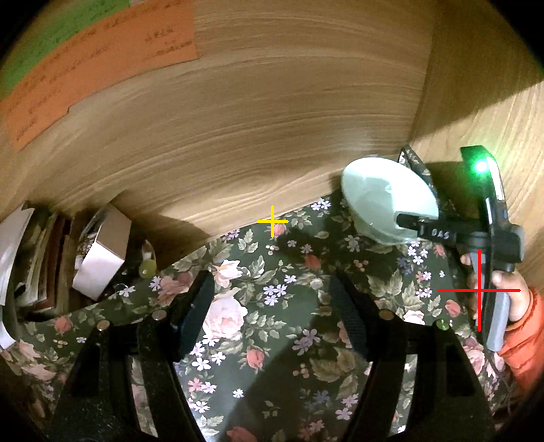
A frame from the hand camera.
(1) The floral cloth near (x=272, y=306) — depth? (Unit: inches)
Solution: 7.7
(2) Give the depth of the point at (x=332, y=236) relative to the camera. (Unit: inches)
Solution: 10.1
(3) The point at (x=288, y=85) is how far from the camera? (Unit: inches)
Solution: 6.5
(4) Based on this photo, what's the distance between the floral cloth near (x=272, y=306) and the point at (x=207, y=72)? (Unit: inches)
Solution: 8.7
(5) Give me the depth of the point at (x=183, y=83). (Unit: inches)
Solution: 5.1
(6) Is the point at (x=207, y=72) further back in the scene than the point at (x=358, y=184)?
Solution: No.
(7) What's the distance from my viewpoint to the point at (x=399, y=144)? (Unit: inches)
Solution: 11.4
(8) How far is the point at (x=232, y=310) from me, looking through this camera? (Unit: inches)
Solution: 7.5
